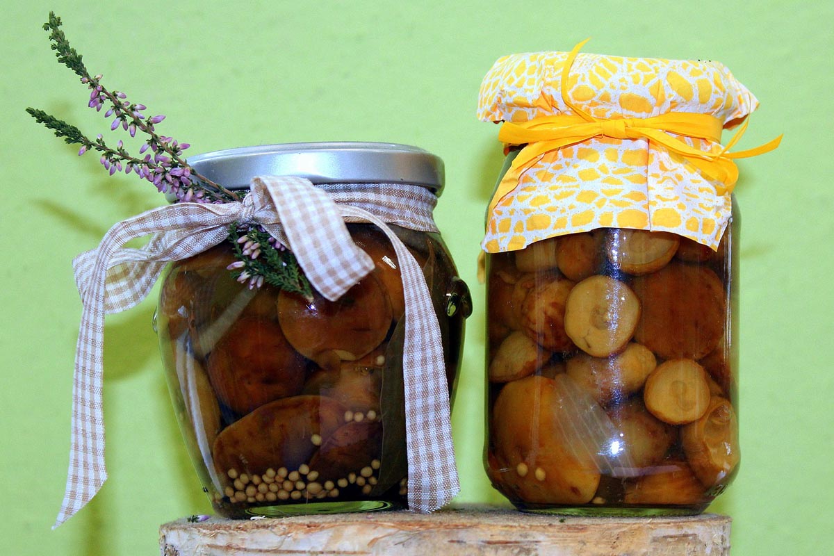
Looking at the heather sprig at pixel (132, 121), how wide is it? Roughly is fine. I'd say 24 mm.
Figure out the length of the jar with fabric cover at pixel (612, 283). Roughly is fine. About 151 mm, I think.
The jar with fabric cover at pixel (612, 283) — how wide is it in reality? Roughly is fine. Looks like 81 mm.
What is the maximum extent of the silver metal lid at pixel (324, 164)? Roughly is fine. It measures roughly 84 mm.
